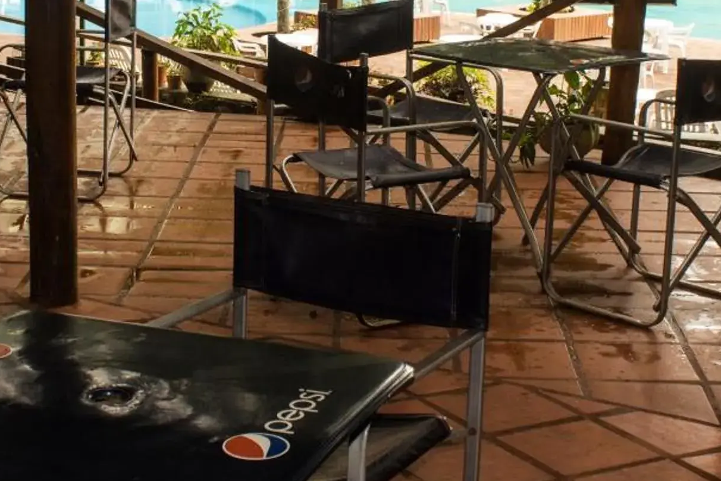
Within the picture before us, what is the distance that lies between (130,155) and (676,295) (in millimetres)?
2345

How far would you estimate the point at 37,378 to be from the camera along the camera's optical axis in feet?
6.90

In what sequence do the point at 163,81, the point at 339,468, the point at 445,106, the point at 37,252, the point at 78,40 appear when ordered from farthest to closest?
the point at 163,81 → the point at 78,40 → the point at 445,106 → the point at 37,252 → the point at 339,468

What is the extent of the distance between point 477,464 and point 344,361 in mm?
513

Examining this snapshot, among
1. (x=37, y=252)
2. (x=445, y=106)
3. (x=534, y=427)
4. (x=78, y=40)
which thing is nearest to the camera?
(x=534, y=427)

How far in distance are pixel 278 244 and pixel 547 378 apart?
1536 millimetres

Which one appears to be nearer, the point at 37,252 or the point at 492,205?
the point at 492,205

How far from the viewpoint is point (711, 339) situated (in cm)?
441

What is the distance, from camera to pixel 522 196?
19.5ft

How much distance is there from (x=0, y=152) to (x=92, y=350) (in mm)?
4549

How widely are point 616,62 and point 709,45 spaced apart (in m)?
18.9

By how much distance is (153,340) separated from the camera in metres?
2.28

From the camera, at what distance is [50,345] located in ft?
7.32

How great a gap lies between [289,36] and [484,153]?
1535 centimetres

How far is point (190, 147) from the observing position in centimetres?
669

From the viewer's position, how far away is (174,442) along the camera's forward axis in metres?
1.91

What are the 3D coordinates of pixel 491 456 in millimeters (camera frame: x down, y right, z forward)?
(461, 279, 3523)

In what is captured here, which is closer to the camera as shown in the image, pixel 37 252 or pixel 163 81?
pixel 37 252

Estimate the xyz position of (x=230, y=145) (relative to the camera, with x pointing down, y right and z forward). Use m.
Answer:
(-0.39, -0.53, 6.73)

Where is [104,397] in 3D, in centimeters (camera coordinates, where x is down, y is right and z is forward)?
(19, -32, 204)

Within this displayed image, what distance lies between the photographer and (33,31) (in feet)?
14.1

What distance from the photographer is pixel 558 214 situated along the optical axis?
5.81 metres
